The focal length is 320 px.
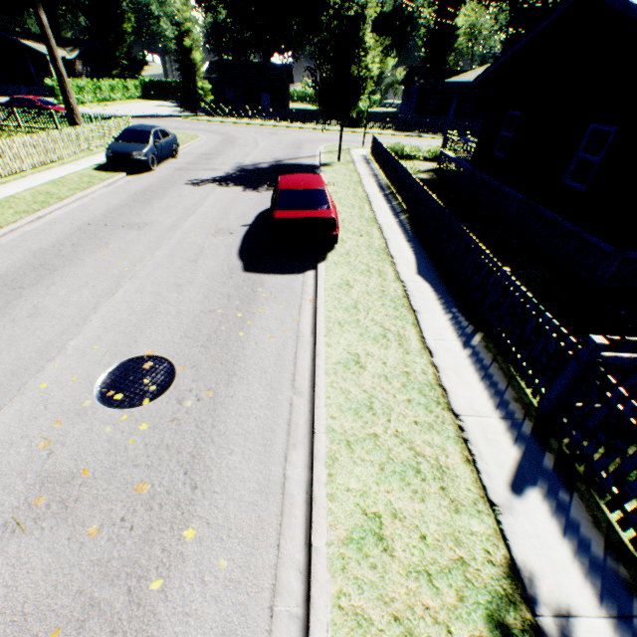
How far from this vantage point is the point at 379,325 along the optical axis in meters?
6.46

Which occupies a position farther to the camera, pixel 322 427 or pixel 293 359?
pixel 293 359

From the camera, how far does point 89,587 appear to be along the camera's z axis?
303 cm

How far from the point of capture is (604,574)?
10.8 ft

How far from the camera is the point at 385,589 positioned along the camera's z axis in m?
3.08

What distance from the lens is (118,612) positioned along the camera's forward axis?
2.90 m

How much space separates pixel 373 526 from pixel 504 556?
1375 mm

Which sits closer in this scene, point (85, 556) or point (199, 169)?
point (85, 556)

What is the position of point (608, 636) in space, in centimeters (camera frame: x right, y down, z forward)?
(265, 291, 291)

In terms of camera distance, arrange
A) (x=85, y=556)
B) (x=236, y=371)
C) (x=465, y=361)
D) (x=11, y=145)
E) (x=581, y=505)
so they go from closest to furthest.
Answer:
(x=85, y=556)
(x=581, y=505)
(x=236, y=371)
(x=465, y=361)
(x=11, y=145)

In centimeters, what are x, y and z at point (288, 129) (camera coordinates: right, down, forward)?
(-300, -1866, 3152)

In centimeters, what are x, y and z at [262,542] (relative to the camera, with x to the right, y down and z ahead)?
(-60, 241, 342)

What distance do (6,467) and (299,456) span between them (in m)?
3.54

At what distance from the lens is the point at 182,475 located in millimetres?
3930

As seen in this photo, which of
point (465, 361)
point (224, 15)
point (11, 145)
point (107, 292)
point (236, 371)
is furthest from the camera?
point (224, 15)

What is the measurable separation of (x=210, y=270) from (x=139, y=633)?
669 cm

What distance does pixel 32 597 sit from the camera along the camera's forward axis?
2943 mm

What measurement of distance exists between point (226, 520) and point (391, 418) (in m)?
2.50

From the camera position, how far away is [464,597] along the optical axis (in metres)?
3.07

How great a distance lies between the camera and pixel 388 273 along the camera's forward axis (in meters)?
8.32

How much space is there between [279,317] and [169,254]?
409 cm

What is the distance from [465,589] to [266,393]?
331 cm

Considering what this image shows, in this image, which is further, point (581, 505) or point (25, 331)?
point (25, 331)
